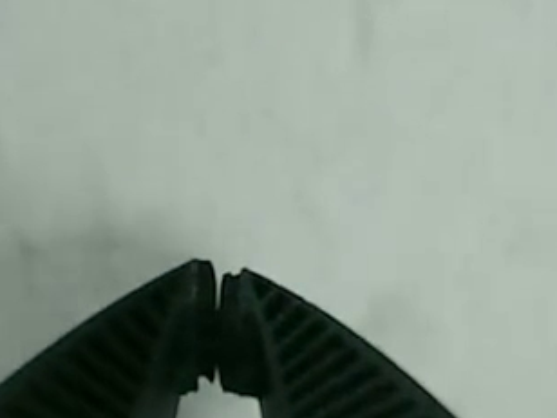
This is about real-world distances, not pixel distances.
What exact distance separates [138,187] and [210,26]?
0.120ft

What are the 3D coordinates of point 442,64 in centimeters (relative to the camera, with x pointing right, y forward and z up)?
(3.4, 16.9, 3.0)

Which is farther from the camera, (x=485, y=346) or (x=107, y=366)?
(x=485, y=346)

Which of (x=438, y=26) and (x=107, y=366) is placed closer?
(x=107, y=366)

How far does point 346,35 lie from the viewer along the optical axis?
168mm

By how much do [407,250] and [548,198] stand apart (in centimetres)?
3.2

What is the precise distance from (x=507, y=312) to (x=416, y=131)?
1.64 inches

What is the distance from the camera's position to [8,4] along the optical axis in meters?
0.166

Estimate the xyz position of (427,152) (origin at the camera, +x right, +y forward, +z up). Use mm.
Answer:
(31, 167, 12)

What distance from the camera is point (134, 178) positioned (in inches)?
6.47

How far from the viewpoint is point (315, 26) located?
168 mm

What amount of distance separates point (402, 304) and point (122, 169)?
0.064 meters

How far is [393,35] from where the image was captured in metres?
0.169

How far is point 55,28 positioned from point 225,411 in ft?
0.280

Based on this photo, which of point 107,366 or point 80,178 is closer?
point 107,366

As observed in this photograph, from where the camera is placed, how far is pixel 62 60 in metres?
0.165

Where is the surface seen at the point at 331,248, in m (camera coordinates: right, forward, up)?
(0.011, 0.164, -0.008)

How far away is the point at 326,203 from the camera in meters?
0.165

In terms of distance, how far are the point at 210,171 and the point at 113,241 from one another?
2.5 cm

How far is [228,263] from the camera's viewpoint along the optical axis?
0.549 feet

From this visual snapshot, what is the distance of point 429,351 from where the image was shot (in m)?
0.168
